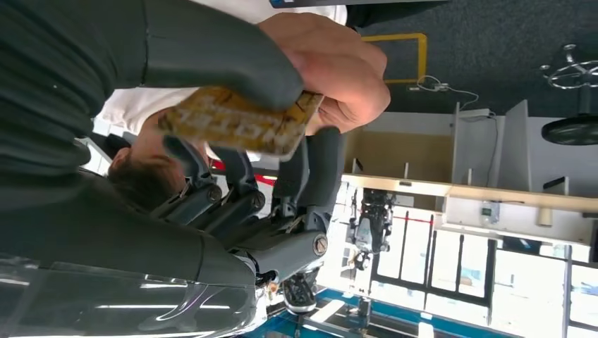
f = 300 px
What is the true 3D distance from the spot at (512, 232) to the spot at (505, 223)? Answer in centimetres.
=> approximately 8.3 centimetres
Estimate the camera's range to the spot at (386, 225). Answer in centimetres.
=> approximately 423.2 centimetres
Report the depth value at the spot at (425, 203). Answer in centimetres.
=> approximately 468.0 centimetres
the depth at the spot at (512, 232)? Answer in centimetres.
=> approximately 249.5 centimetres
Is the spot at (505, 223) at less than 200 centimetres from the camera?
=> no
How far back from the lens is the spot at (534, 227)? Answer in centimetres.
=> approximately 244.3 centimetres
